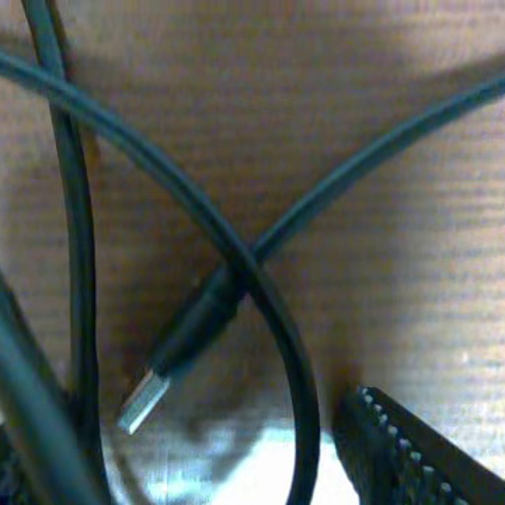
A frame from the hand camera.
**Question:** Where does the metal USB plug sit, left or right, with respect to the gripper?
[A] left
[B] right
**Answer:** [A]

